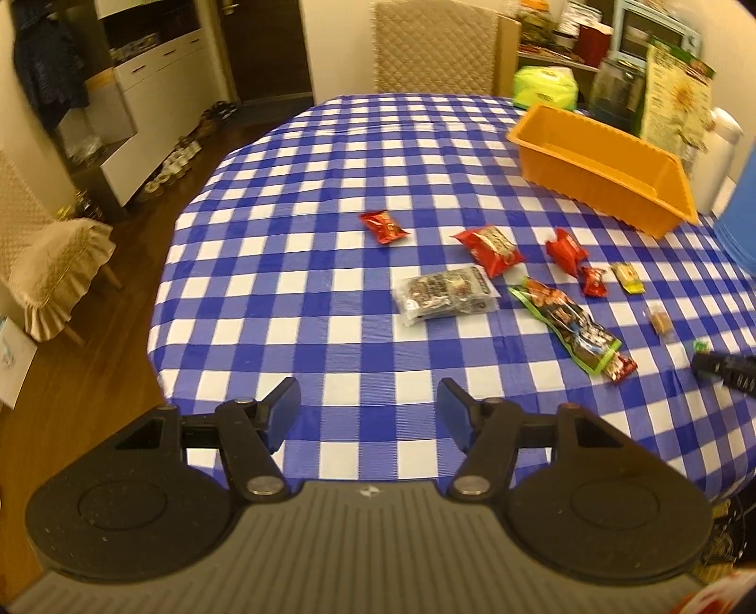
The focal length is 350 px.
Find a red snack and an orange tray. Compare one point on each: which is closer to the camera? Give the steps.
Red snack: pixel (492, 250), depth ≈ 30.8 cm
Orange tray: pixel (589, 177), depth ≈ 35.0 cm
Compare the depths: 30.8 < 35.0
Closer: red snack
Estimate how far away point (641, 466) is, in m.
0.053
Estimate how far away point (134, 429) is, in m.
0.071
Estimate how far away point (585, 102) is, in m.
1.099
